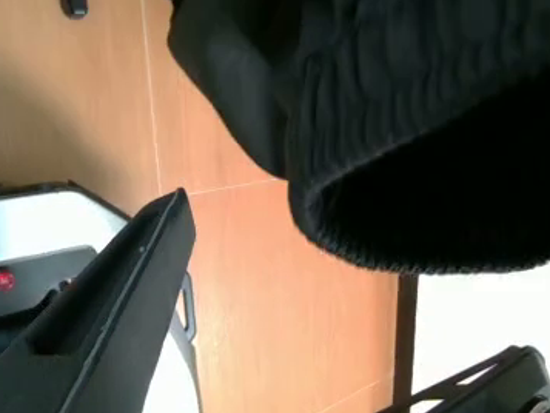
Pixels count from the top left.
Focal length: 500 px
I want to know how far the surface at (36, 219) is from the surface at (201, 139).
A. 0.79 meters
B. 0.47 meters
B

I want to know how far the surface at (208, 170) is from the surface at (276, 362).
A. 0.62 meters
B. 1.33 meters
A

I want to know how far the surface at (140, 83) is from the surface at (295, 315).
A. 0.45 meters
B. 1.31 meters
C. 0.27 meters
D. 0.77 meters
D

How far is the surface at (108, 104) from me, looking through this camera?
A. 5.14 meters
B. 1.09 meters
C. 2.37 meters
B

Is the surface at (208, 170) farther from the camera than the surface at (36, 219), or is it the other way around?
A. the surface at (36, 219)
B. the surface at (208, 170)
B

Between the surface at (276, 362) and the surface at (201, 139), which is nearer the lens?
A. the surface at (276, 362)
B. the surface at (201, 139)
B

